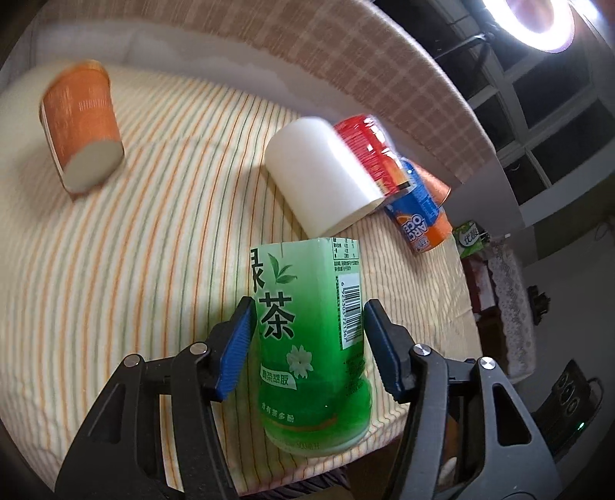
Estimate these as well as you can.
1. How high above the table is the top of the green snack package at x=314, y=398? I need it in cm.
about 8.3 centimeters
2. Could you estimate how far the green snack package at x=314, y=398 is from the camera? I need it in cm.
about 9.2 centimeters
